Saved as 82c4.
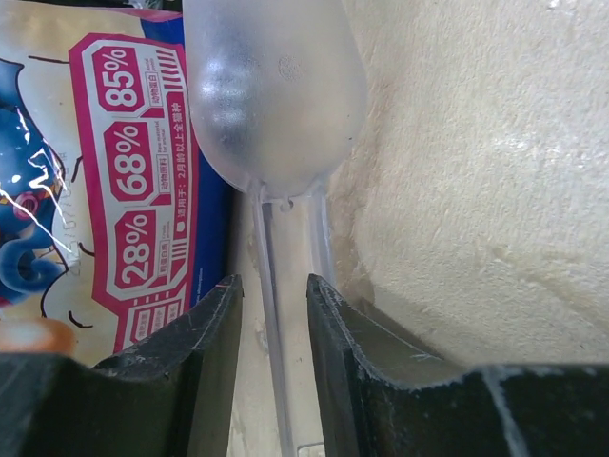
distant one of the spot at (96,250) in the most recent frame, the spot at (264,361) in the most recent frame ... The spot at (264,361) in the most recent frame
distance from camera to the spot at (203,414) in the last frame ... 0.08 m
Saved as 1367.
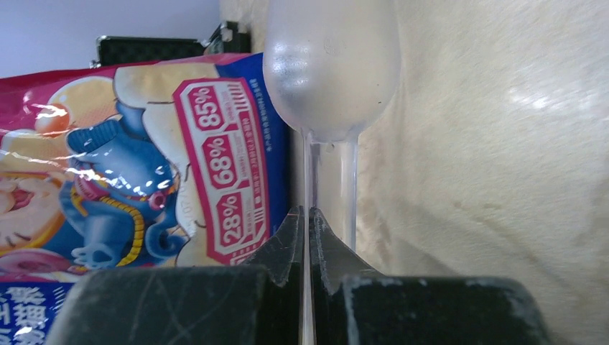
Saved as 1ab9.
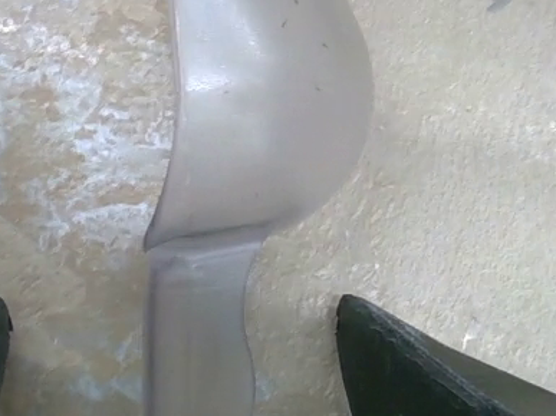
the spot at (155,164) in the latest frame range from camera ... 0.16 m
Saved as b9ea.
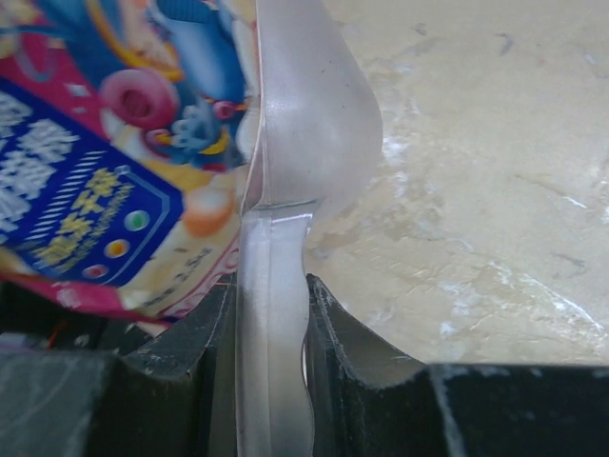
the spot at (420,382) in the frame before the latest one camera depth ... 0.10 m
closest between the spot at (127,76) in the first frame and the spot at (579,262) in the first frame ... The spot at (579,262) in the first frame
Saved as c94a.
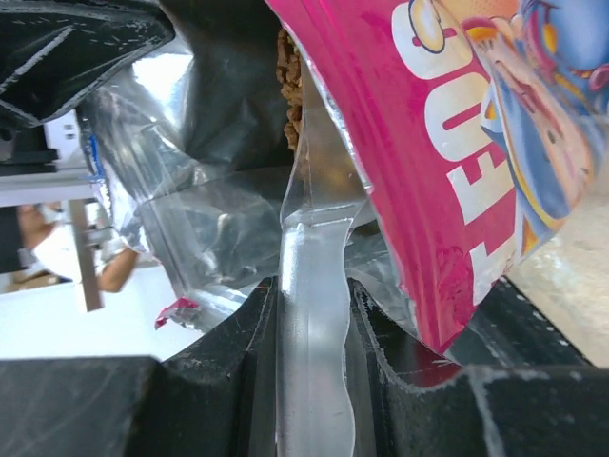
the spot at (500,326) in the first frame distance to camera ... 0.10 m
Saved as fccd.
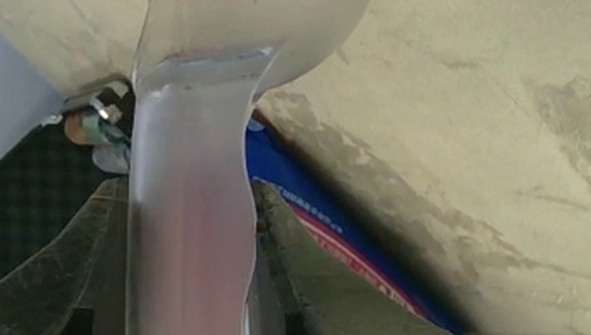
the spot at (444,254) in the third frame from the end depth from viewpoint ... 0.30 m
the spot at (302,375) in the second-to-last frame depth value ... 0.12 m
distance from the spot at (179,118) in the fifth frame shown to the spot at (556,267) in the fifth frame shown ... 0.30 m
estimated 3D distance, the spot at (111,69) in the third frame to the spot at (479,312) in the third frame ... 0.11 m
